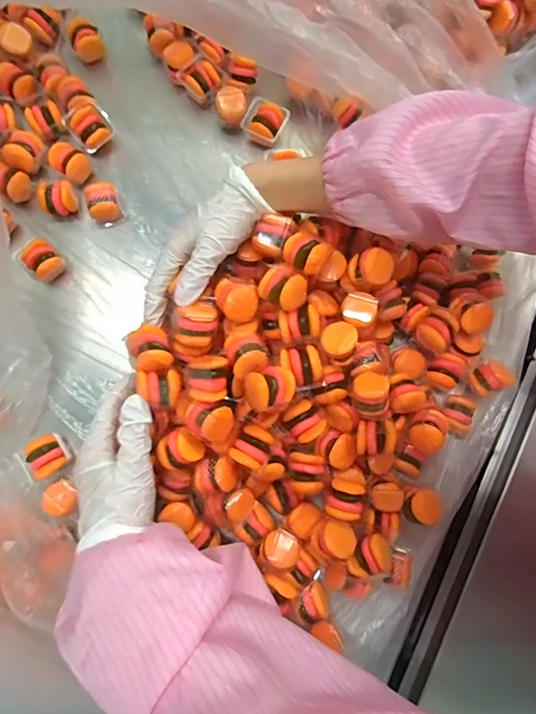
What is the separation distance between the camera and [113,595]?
0.837 ft

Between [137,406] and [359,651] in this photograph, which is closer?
[137,406]

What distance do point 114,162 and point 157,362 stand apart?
243mm

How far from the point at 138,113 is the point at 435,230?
0.33 meters

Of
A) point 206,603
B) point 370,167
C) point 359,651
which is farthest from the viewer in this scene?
point 359,651

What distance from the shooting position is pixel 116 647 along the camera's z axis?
24.9 cm

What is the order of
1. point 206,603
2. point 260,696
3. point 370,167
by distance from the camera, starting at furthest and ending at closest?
1. point 370,167
2. point 206,603
3. point 260,696

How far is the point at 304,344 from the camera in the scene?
1.146ft

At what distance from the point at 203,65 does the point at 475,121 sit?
11.33 inches

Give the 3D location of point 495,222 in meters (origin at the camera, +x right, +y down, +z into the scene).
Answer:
(0.155, -0.091, 0.297)

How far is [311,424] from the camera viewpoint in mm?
367

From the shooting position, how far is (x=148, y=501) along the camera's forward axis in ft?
0.99

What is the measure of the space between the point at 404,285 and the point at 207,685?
0.35m

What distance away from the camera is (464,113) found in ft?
1.01

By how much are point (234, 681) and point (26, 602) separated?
0.15m

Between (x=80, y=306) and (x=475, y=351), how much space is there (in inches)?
14.68

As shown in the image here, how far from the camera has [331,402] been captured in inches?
14.65

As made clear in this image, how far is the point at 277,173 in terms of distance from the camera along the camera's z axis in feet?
1.08

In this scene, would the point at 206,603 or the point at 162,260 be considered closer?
the point at 206,603

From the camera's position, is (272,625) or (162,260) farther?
(162,260)

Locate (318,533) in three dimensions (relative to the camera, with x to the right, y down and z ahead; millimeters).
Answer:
(42, 149, 368)

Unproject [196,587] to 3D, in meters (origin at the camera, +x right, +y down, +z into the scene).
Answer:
(-0.043, 0.138, 0.262)

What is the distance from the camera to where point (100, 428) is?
1.059 ft
